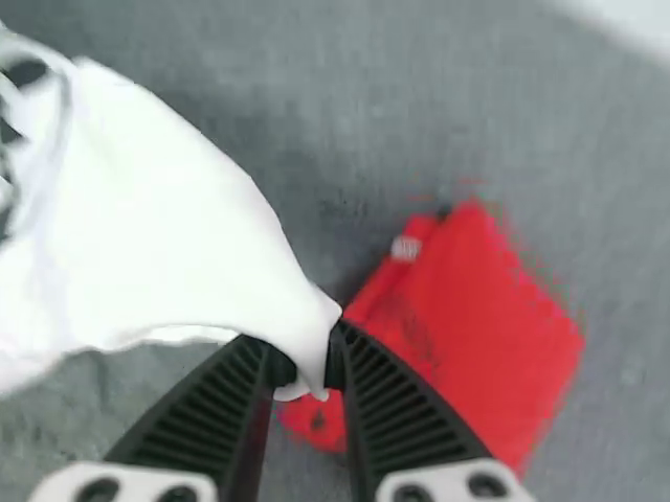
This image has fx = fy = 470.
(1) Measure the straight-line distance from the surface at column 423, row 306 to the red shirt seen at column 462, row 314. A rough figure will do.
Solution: 3 centimeters
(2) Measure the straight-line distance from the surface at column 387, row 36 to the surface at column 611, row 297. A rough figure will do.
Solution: 28 centimeters
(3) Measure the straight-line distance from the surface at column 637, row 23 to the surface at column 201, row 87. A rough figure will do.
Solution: 39 centimeters
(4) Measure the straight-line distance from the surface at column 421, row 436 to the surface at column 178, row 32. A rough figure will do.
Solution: 31 centimeters
